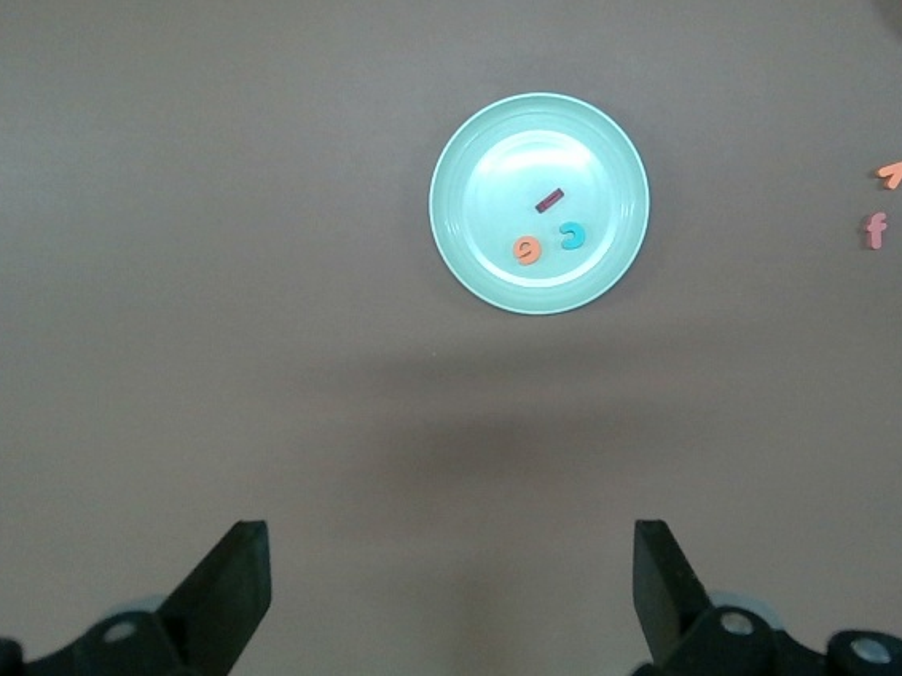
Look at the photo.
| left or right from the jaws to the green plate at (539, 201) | right |
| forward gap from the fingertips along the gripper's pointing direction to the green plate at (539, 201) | 0.420 m |
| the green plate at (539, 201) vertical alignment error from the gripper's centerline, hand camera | up 0.117 m |
